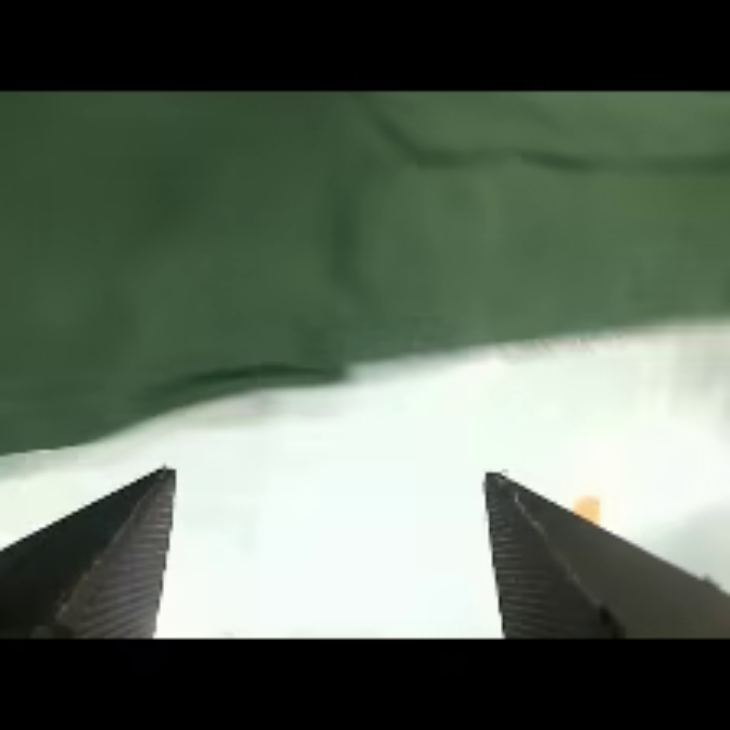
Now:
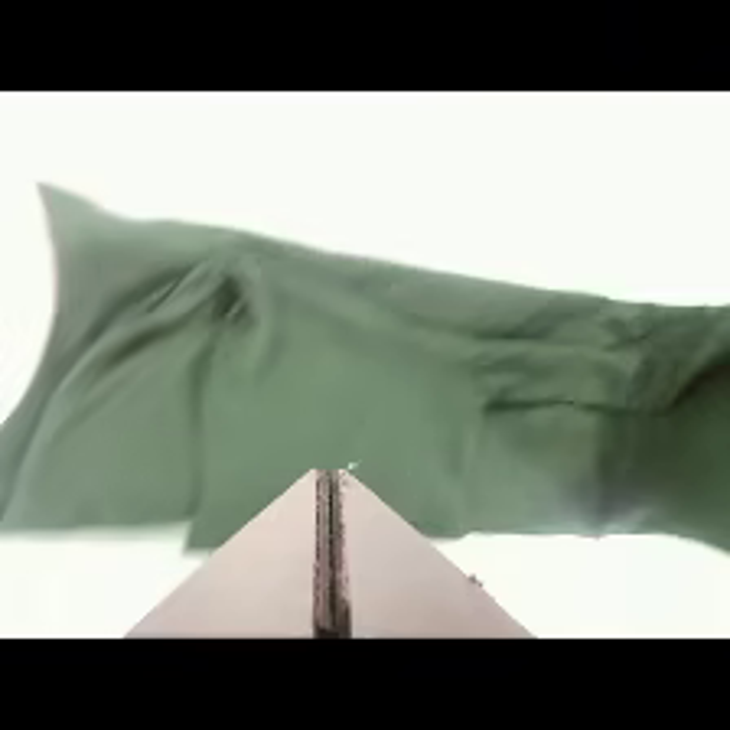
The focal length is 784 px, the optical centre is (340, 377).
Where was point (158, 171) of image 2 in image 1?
out of view
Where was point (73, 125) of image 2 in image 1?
out of view
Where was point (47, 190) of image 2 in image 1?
out of view
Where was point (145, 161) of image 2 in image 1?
out of view
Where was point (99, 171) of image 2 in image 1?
out of view
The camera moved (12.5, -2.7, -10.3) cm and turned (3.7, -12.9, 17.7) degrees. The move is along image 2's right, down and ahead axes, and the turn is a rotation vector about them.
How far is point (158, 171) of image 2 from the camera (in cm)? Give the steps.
Same point in image 1: out of view, so can't triangulate
Depth ≈ 39.6 cm
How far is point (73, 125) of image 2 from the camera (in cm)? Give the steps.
Same point in image 1: out of view, so can't triangulate
Depth ≈ 37.4 cm
